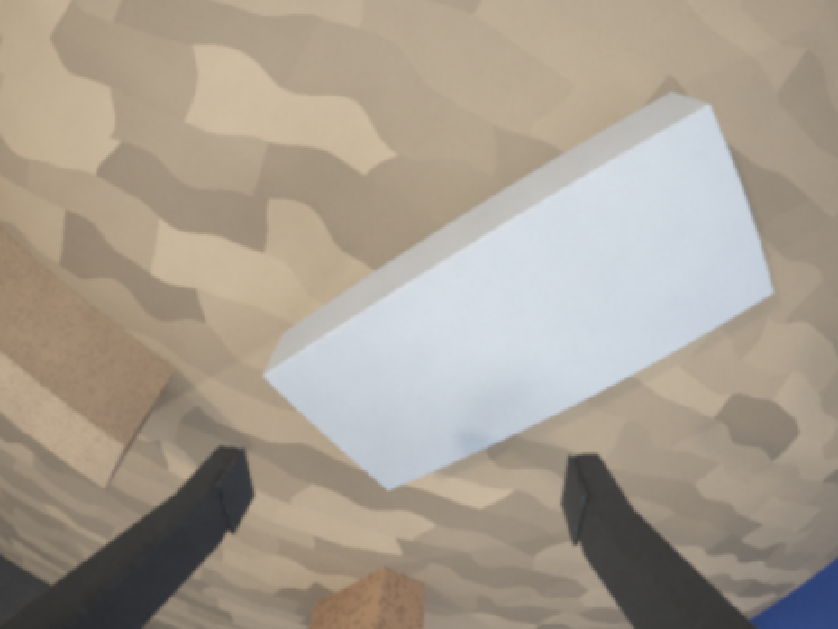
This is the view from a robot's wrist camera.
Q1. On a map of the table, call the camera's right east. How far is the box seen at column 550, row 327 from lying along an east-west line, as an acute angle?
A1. 36 deg

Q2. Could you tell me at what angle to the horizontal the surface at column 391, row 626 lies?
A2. 90 deg

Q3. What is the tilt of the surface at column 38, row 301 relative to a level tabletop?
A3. 90 deg

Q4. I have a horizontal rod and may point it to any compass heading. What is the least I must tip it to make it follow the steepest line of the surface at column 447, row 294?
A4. 0 deg

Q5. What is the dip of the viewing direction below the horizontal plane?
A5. 59 deg

